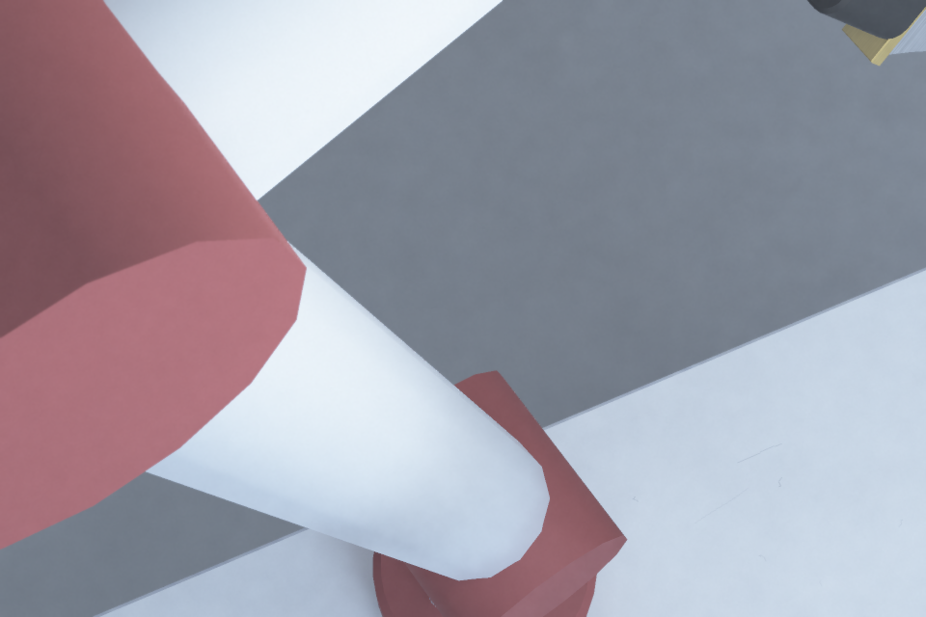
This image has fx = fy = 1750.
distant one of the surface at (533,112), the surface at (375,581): The surface at (533,112).
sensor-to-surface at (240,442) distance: 38cm.
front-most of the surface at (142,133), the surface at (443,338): The surface at (142,133).
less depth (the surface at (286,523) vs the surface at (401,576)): The surface at (401,576).
